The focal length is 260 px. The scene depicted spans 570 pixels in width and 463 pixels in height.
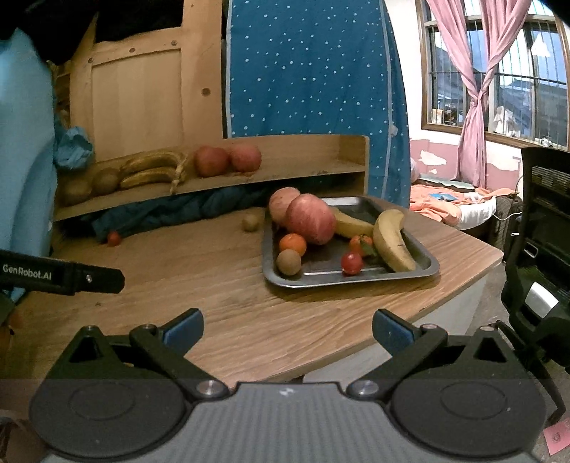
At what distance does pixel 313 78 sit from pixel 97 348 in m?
0.665

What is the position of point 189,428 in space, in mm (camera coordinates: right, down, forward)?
(-19, 35, 40)

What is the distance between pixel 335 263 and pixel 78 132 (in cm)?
52.3

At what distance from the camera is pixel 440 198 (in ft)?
5.595

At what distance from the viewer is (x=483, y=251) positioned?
31.6 cm

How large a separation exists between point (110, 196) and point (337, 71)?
588mm

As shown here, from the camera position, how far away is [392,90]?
0.590 m

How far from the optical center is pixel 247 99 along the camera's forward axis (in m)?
0.522

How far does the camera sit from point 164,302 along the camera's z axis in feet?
0.804

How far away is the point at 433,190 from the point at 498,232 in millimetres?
670

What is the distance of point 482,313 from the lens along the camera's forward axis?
3.881 feet

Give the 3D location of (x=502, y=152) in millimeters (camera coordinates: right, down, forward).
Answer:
(1967, -863, 1696)

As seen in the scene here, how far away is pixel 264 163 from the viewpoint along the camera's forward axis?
0.574 metres

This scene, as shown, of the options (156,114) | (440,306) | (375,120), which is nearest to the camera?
(440,306)

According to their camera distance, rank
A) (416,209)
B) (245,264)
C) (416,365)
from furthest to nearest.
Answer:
(416,209) > (245,264) > (416,365)

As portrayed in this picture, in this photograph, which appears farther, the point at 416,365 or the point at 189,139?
the point at 189,139

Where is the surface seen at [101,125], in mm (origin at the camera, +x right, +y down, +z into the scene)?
(-398, -260, 417)

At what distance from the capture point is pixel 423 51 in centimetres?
205.8

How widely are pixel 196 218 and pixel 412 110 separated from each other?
2.975m

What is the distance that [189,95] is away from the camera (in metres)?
0.466

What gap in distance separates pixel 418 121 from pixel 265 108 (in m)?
2.711

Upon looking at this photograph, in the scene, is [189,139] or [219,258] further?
[189,139]

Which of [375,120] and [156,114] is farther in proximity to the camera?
[375,120]
